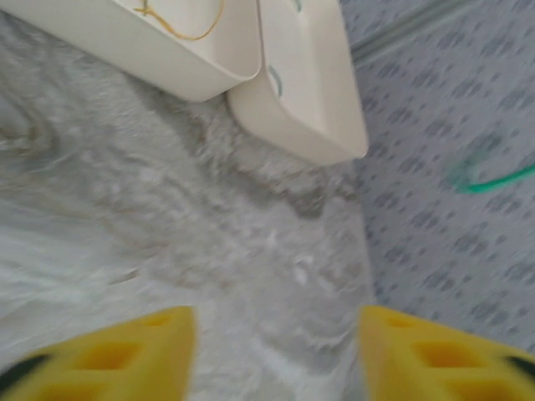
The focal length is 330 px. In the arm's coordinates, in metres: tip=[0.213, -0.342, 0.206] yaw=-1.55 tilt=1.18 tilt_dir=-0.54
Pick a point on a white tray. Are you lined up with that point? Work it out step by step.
White tray: pixel (197, 70)
Going straight down, the gripper lands at: (33, 342)
Gap right in the picture: about 0.044 m
Gap up in the picture: about 0.220 m
Picture right, in the arm's axes = (cos(yaw), sin(yaw)) = (cos(-1.55), sin(-1.55)) = (0.021, -1.000)
Picture up, in the arm's axes = (-sin(yaw), cos(yaw)) = (1.000, 0.021)
Move = gap right * picture right + gap up * picture up = 0.044 * (0.021, -1.000) + 0.220 * (1.000, 0.021) = (0.221, -0.039) m
Target = tip + move = (0.213, -0.342) + (0.221, -0.039) = (0.434, -0.381) m
Distance to move = sqrt(0.221^2 + (-0.039)^2) = 0.224 m
Lined up (within 0.02 m)? 0.224 >= 0.02, so no
